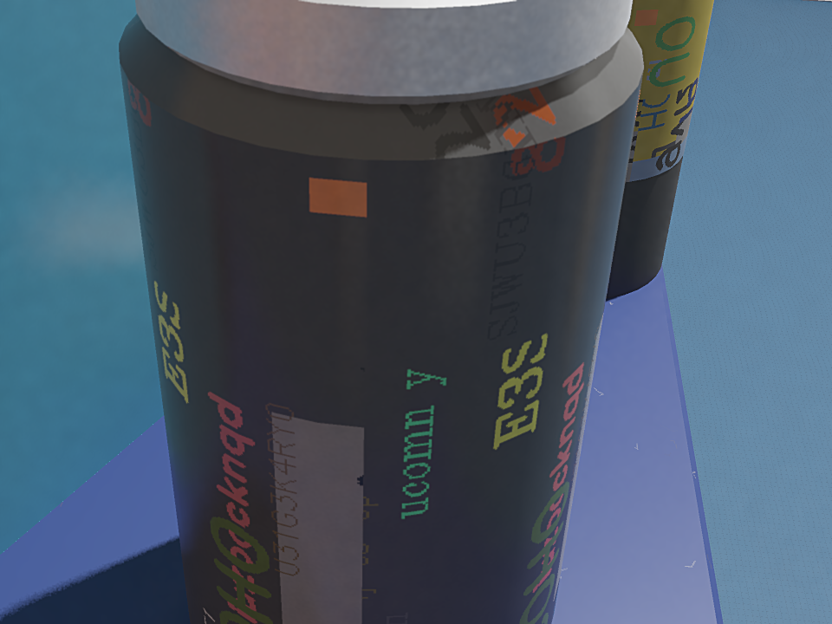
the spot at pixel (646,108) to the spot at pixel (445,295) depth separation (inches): 6.0
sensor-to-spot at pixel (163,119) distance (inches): 5.8
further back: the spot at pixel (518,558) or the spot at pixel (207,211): spot at pixel (518,558)
